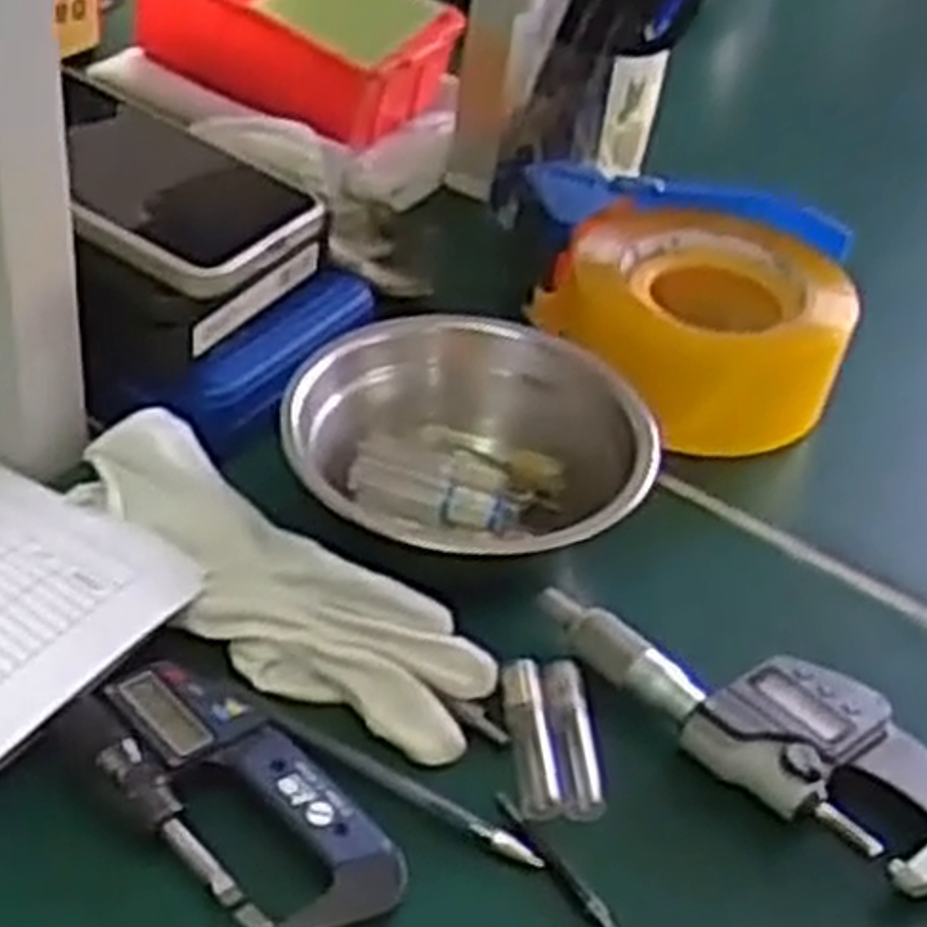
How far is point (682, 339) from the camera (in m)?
0.570
